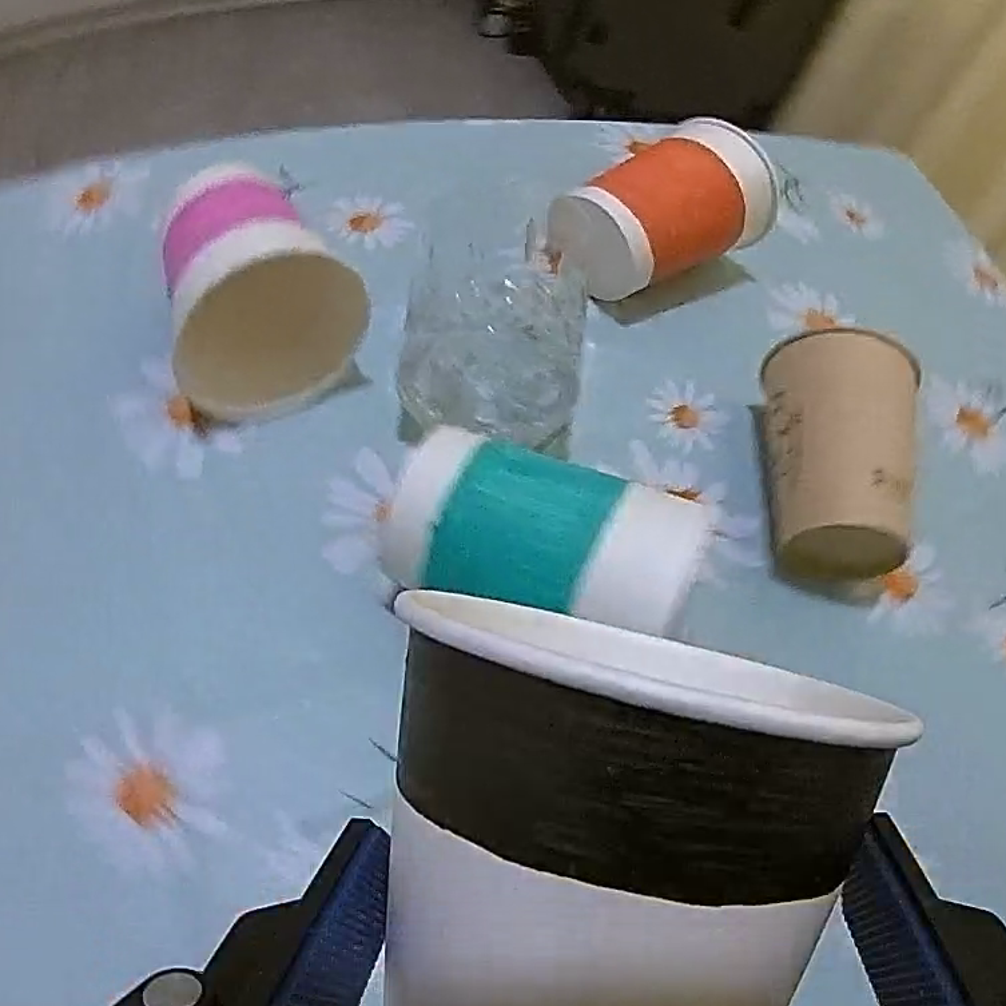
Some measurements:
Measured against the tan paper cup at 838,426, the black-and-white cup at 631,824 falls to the left in the image.
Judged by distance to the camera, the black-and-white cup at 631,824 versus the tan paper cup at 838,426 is closer.
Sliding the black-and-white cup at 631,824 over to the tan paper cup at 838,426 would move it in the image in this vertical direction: up.
